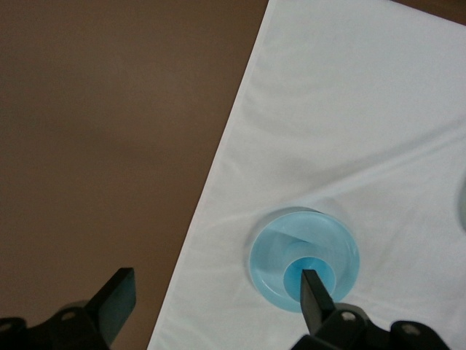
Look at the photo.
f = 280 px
**Question:** Which way is the blue cup at pixel x=303, y=240 from the fingertips, left or right, and how far? I need it in metres.
**Answer:** Right 0.126m

**Question:** Robot self-check: advance 0.6m in gripper direction; still short of the blue cup at pixel x=303, y=240? (yes/no)
**Answer:** No

